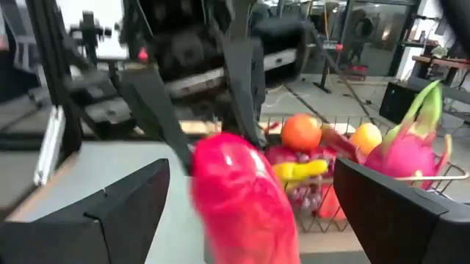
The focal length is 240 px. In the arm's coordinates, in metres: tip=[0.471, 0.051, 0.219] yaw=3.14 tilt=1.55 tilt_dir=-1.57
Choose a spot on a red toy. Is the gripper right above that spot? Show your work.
Red toy: at (242, 198)
Going straight down, the gripper lands at: (253, 194)
Error right in the picture ≈ -0.006 m
Error up in the picture ≈ -0.002 m
Picture right, in the arm's axes = (cos(yaw), sin(yaw)) = (cos(3.14), sin(3.14)) = (-1.000, 0.002)
Picture up, in the arm's axes = (-sin(yaw), cos(yaw)) = (-0.002, -1.000)
Move = error right × picture right + error up × picture up = -0.006 × (-1.000, 0.002) + (-0.002) × (-0.002, -1.000) = (0.006, 0.002) m
Goal = tip + move = (0.471, 0.051) + (0.006, 0.002) = (0.477, 0.053) m
Length of the move = √(0.006² + 0.002²) = 0.006 m
Lined up (within 0.02 m)? 0.006 < 0.02, so yes
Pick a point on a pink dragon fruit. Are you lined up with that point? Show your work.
Pink dragon fruit: at (411, 158)
Going straight down, the gripper lands at: (253, 194)
Error right in the picture ≈ 0.233 m
Error up in the picture ≈ 0.185 m
Picture right, in the arm's axes = (cos(yaw), sin(yaw)) = (cos(3.14), sin(3.14)) = (-1.000, 0.002)
Picture up, in the arm's axes = (-sin(yaw), cos(yaw)) = (-0.002, -1.000)
Move = error right × picture right + error up × picture up = 0.233 × (-1.000, 0.002) + 0.185 × (-0.002, -1.000) = (-0.233, -0.185) m
Goal = tip + move = (0.471, 0.051) + (-0.233, -0.185) = (0.238, -0.134) m
Length of the move = √((-0.233)² + (-0.185)²) = 0.298 m
Lined up (within 0.02 m)? 0.298 ≥ 0.02, so no
